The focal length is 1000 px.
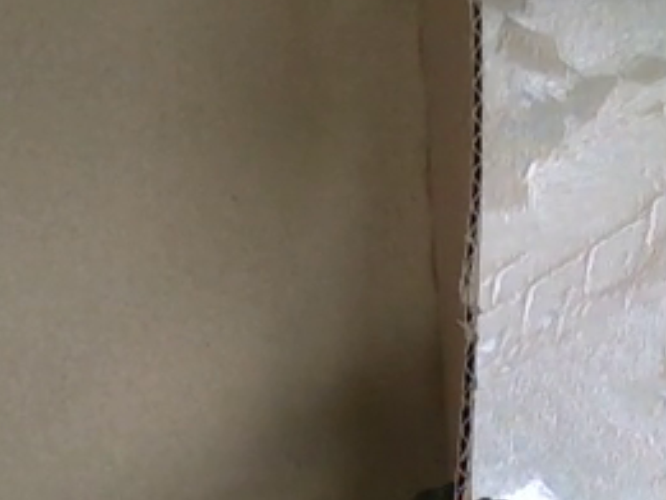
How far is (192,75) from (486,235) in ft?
0.187

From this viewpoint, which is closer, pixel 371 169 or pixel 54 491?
pixel 54 491

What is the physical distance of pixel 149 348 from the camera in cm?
15.8

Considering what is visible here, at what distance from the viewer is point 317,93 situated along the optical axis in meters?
0.178

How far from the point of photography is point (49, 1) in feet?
0.551

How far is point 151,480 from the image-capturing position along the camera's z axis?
0.500ft

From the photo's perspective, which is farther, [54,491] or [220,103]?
[220,103]

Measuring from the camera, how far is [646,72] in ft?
0.671

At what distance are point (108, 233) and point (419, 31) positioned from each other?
6.8 cm

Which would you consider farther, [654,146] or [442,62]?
[654,146]

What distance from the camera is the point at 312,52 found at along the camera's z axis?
180mm

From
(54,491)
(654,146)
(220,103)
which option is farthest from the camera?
(654,146)

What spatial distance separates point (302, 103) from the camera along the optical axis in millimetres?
177

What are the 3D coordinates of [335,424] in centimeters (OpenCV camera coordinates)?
(0.1, 2.8, 16.3)

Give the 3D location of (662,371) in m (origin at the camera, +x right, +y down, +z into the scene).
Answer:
(0.064, 0.023, 0.187)

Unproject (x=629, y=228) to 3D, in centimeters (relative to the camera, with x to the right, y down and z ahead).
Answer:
(5.9, -0.5, 19.3)

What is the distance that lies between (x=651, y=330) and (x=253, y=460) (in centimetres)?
8.3

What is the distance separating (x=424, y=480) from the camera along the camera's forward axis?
0.541ft

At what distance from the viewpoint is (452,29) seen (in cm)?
17.5

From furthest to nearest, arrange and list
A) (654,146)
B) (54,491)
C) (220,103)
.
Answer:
(654,146) → (220,103) → (54,491)

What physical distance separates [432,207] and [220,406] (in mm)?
51
